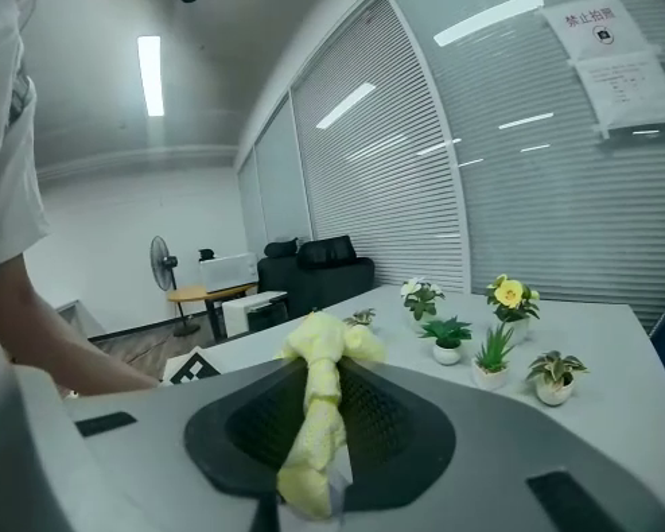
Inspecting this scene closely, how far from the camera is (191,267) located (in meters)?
2.934

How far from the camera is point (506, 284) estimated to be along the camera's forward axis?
0.364 m

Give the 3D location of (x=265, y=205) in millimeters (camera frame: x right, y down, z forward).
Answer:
(-821, -748, 2359)

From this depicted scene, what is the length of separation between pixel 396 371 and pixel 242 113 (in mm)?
3526

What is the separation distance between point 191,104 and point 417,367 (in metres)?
3.514

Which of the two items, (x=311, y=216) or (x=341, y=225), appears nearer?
(x=341, y=225)

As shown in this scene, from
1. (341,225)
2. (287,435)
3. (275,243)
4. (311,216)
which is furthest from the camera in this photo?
(275,243)

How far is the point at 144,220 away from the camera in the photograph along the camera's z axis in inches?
96.60

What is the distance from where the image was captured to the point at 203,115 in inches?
86.03

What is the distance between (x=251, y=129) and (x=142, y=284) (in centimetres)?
291.1

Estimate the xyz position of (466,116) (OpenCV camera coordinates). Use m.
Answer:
(0.525, -0.567, 0.593)

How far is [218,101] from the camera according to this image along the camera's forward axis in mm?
2049

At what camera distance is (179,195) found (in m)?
2.759

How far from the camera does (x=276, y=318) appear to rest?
126.6cm

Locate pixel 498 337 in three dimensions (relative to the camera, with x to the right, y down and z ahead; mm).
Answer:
(265, 115, 267)

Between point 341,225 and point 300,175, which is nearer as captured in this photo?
point 341,225

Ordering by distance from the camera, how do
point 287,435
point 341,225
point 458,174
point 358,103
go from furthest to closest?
point 341,225 > point 358,103 > point 458,174 > point 287,435

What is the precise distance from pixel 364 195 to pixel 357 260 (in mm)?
374

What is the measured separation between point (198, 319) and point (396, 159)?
3.463m

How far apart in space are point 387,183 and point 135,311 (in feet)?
12.693

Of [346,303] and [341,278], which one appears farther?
[341,278]

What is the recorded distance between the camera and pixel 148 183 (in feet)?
7.979

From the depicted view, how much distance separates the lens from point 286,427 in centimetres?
8.0
